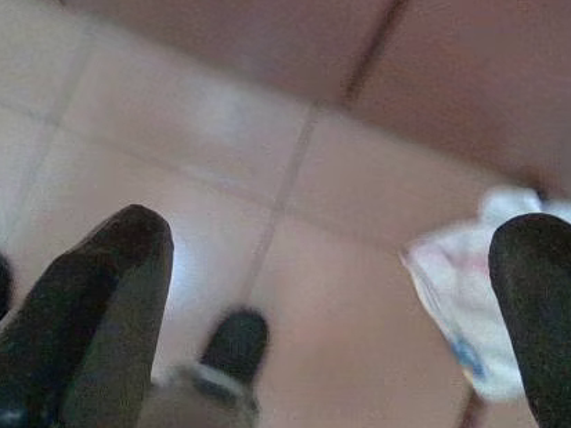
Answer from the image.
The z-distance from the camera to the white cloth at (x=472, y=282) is 64.6 centimetres.
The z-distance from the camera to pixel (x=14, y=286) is 65.4 centimetres.
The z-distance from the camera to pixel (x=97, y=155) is 66.8 centimetres.
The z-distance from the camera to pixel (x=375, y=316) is 66.2 centimetres.
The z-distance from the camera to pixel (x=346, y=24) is 43.9 centimetres.
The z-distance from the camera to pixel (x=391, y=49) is 45.0 centimetres.
